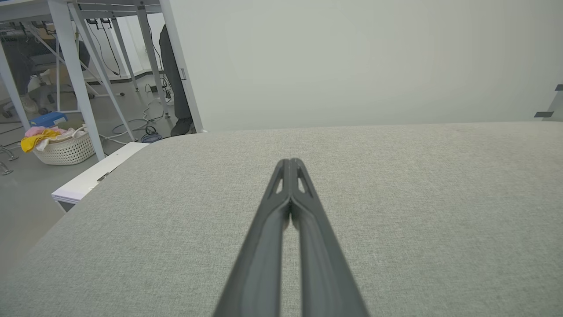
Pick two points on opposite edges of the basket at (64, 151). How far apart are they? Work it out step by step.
True span ≈ 14.3 cm
Opposite edges: (59, 140), (70, 165)
Span in pixels = √((70 − 59)² + (165 − 140)²) = 27 px
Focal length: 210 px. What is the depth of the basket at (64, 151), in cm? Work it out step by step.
Depth = focal length × true span / span in pixels = 210 × 14.3 / 27 = 111.2 cm
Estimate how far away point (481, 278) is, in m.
0.188
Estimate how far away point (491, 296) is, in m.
0.176
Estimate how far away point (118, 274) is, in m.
0.218
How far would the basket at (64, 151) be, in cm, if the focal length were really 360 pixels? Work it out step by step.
Depth = focal length × true span / span in pixels = 360 × 14.3 / 27 = 190.7 cm
